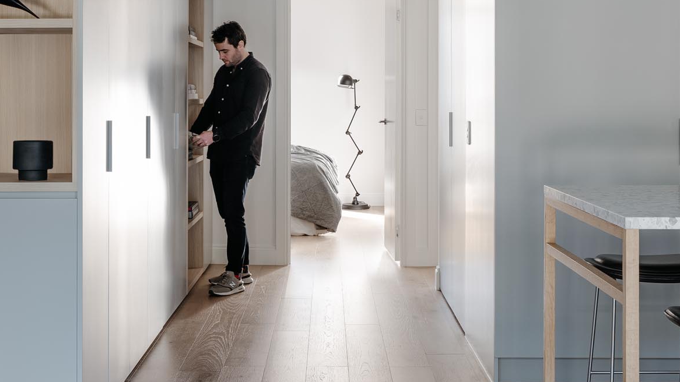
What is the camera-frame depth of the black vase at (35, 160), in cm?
364.5
